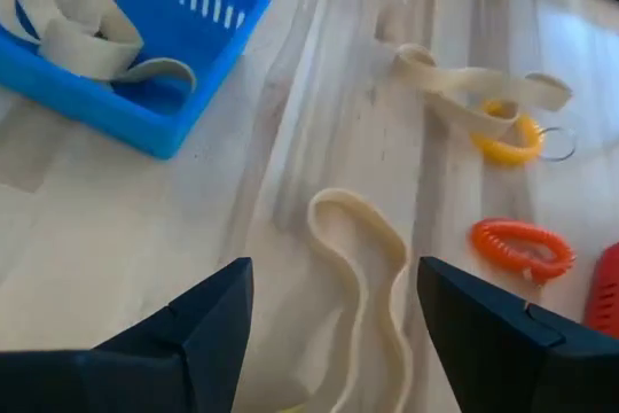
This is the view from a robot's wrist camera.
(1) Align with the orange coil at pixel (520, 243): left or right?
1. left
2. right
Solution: 2. right
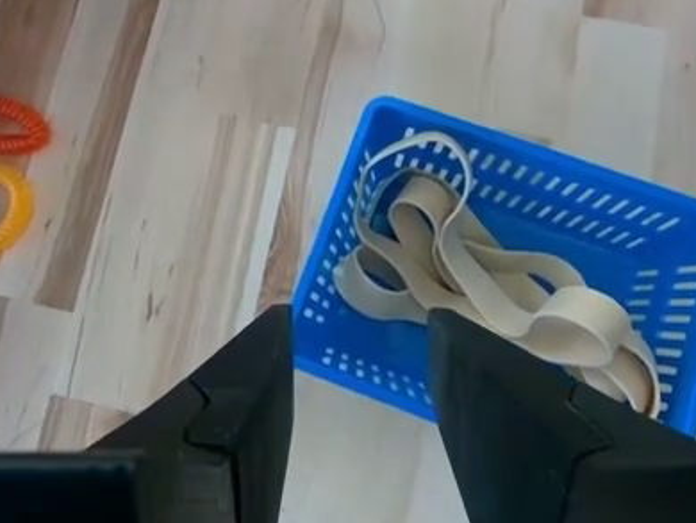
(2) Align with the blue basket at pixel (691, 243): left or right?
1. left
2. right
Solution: 2. right
